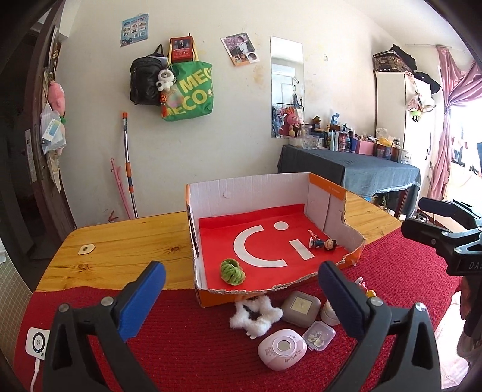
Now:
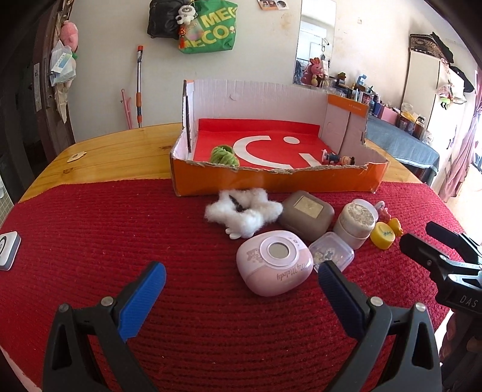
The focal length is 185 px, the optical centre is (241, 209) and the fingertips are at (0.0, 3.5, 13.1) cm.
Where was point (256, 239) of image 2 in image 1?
[269, 339]
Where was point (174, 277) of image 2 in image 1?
[220, 368]
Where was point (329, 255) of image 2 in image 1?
[318, 335]
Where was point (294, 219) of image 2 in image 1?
[291, 317]
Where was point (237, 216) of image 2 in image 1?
[253, 325]
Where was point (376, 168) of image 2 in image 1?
[353, 254]
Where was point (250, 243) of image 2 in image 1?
[265, 343]
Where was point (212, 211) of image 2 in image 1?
[235, 323]
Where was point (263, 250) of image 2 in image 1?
[274, 347]
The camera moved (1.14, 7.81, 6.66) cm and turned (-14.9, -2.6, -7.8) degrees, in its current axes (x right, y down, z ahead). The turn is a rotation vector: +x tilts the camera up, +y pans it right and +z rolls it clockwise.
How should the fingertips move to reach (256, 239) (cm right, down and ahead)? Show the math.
In image 1: (269, 339)
Lens distortion: too large to triangulate
Estimated depth ~ 12.5 cm
Right of the camera = (x - centre x) * depth / focal length = (256 - 241) * 12.5 / 185 = 1.0 cm
Down from the camera = (y - centre y) * depth / focal length = (239 - 209) * 12.5 / 185 = 2.0 cm
Offset = (right, down, depth) - fingertips = (1.0, 2.0, 12.5) - (0.0, 3.5, 13.1) = (1.0, -1.5, -0.6) cm
If I closed now, would that point be between the fingertips? maybe
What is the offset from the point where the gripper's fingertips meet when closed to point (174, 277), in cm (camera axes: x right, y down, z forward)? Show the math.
In image 1: (220, 368)
Lens distortion: too large to triangulate
Estimated depth ~ 12.0 cm
Right of the camera ~ -4.8 cm
Down from the camera ~ 4.9 cm
Offset = (right, down, depth) - fingertips = (-4.8, 4.9, 12.0) - (0.0, 3.5, 13.1) = (-4.8, 1.4, -1.1) cm
If I closed now, would that point be between the fingertips? maybe
